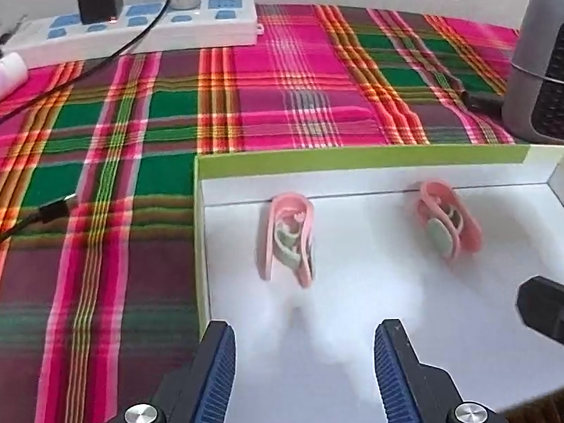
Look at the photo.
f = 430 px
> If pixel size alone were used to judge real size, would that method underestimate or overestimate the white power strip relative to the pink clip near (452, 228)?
Underestimate.
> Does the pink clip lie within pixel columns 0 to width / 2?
No.
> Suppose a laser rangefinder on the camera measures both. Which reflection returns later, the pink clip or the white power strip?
The white power strip.
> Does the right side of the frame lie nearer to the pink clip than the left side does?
Yes.
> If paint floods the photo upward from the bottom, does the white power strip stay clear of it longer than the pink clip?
Yes.
